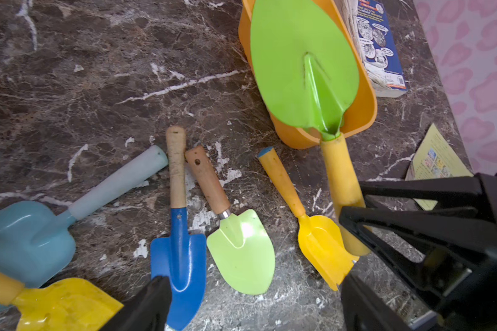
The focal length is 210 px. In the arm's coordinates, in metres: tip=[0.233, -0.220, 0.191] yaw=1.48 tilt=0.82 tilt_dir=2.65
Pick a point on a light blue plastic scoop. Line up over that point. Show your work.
Light blue plastic scoop: pixel (19, 240)
Where the gripper would land: (199, 251)
Offset right in the image ≈ -0.165 m
Offset up in the image ≈ 0.015 m
Image right, in the arm's axes = (cos(yaw), sin(yaw)) = (cos(1.48), sin(1.48)) = (0.091, 0.996)
Image up, in the arm's axes = (-sin(yaw), cos(yaw)) = (-0.996, 0.091)
Move = offset right × image right + offset up × image up = -0.165 × (0.091, 0.996) + 0.015 × (-0.996, 0.091) = (-0.030, -0.163) m
Goal = tip + move = (0.233, -0.220) + (-0.030, -0.163) = (0.203, -0.383) m
Distance to move = √((-0.030)² + (-0.163)²) = 0.166 m
Lined up before the move (within 0.02 m)? 0.166 ≥ 0.02, so no
